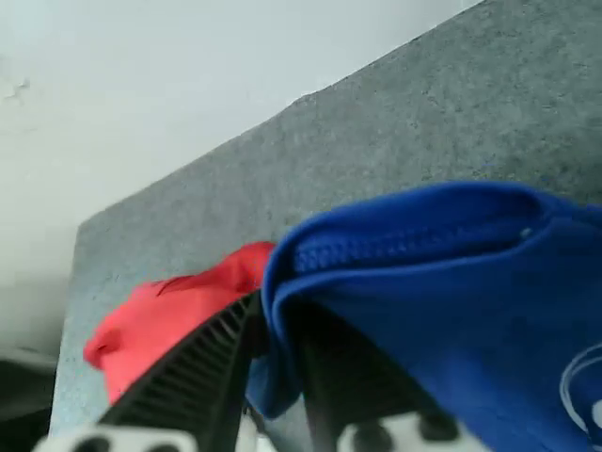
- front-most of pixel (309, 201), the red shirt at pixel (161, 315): red shirt at pixel (161, 315)
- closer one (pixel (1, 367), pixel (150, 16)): pixel (150, 16)
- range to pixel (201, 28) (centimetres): 39.8
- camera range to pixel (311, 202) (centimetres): 42.1
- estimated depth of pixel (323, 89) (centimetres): 47.0
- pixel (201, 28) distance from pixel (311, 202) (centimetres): 19.3
